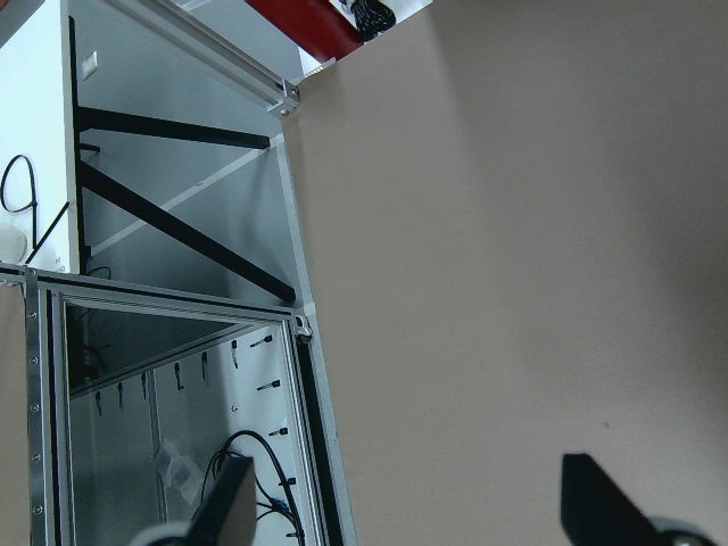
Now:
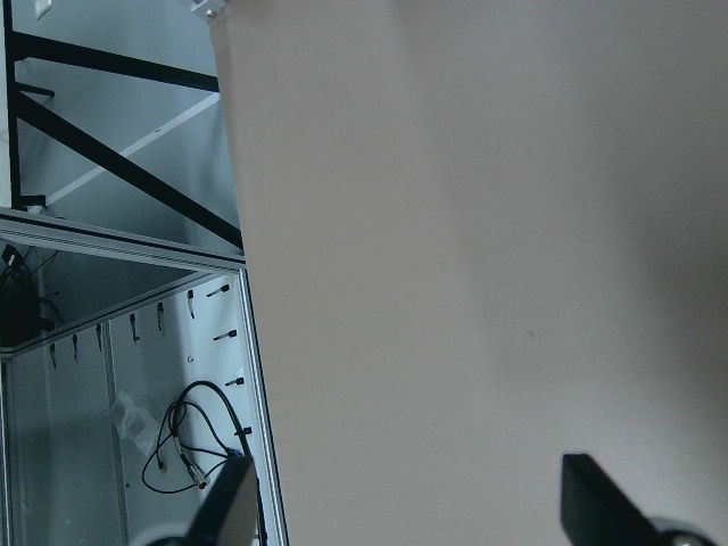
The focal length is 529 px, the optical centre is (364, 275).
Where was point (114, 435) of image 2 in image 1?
[159, 483]
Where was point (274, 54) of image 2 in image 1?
[345, 150]
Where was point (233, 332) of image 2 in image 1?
[277, 382]
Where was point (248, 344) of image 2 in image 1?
[291, 394]
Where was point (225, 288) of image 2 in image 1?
[268, 339]
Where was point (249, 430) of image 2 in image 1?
[293, 481]
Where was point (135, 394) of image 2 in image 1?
[180, 442]
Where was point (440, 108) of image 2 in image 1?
[509, 208]
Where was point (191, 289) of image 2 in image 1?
[235, 339]
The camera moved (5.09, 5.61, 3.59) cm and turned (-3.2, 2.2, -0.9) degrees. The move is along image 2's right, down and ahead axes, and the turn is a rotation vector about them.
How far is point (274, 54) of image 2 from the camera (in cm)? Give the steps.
In image 1: (345, 150)
Lens distortion: small
Without the rotation = (345, 150) rotated by (3.2, -2.2, 0.9) degrees = (326, 118)
Shift in y = 118 − 54 = 64 px
Pixels from centre = 118 − 275 = -157 px
Depth = (focal length × move down − pixels from centre × move ahead) / shift = (529 × 5.61 − (-157) × 3.59) / 64 = (2967.69 − (-563.63)) / 64 = 3531.32 / 64 = 55.2 cm
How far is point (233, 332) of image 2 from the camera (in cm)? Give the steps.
In image 1: (277, 382)
Lens distortion: small
Without the rotation = (277, 382) rotated by (3.2, -2.2, 0.9) degrees = (255, 351)
Shift in x = 255 − 233 = 22 px
Pixels from centre = 255 − 364 = -109 px
Depth = (focal length × move right − pixels from centre × move ahead) / shift = (529 × 5.09 − (-109) × 3.59) / 22 = (2692.61 − (-391.31)) / 22 = 3083.92 / 22 = 140.2 cm
